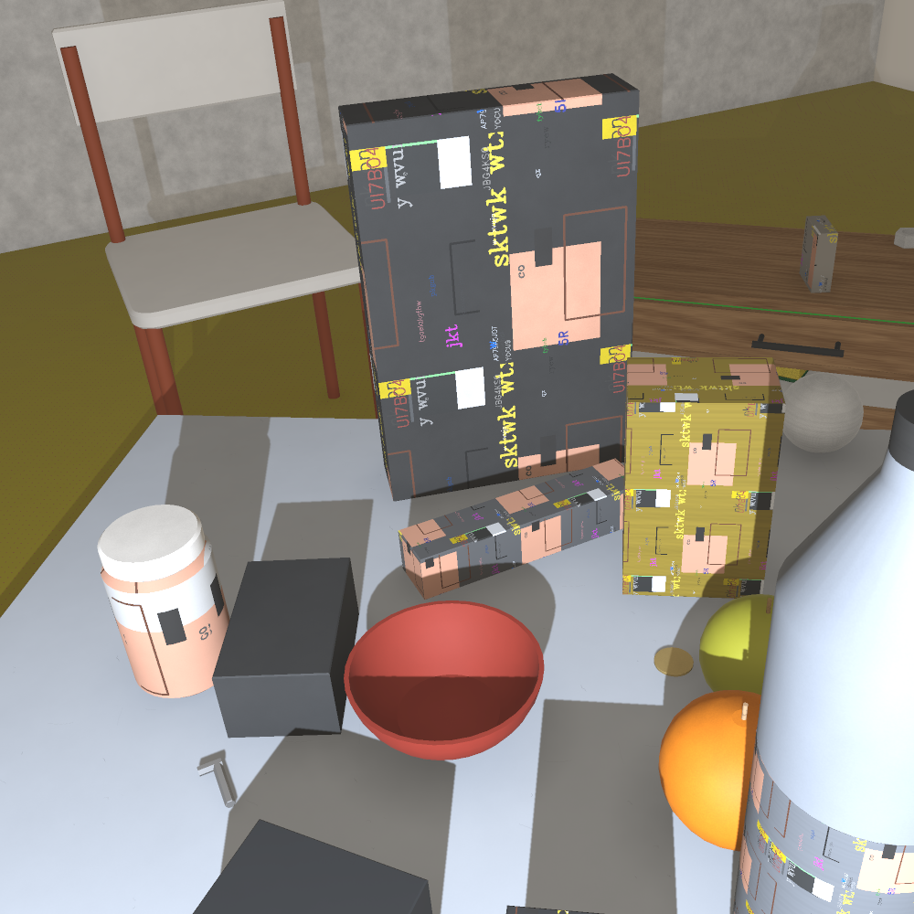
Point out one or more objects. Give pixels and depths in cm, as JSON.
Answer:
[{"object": "coin", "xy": [674, 662], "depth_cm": 66.1}, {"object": "hex key", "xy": [220, 780], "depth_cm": 60.1}]

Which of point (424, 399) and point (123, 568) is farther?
point (424, 399)

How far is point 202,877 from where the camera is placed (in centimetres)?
55.2

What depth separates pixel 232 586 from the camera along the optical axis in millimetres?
761

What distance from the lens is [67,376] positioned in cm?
253.5

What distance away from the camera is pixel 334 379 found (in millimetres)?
2318

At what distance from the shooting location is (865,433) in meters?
0.876

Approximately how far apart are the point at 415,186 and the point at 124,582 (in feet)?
1.073

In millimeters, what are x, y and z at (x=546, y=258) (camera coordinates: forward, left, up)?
(751, -66, 147)

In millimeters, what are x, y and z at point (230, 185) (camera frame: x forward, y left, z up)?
(3512, 783, 942)

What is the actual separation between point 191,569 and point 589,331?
0.357 m

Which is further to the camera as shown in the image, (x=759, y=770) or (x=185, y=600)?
(x=185, y=600)

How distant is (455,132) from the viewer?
2.261ft

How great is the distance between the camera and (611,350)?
80.3 centimetres

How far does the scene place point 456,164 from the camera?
0.701 metres

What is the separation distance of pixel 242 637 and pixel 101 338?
89.36 inches

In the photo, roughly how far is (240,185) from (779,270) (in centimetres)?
239.9

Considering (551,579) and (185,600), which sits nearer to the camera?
(185,600)
